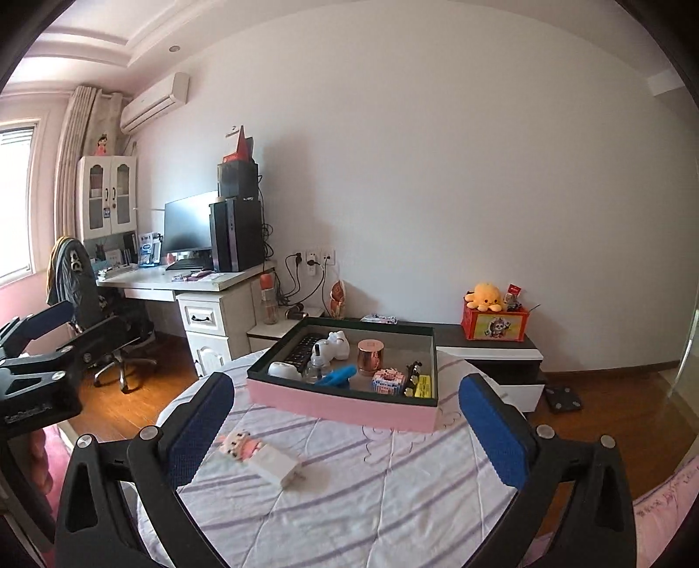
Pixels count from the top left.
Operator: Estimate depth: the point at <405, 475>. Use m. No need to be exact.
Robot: Its depth is about 0.26 m.
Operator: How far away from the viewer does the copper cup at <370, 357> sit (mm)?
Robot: It's roughly 451 mm from the lens.
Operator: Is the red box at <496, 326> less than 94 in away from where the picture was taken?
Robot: yes
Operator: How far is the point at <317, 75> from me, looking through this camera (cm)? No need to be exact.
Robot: I'd estimate 120 cm.
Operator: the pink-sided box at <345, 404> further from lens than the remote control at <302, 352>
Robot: no
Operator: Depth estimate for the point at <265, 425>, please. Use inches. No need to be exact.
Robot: Somewhere near 14 in.
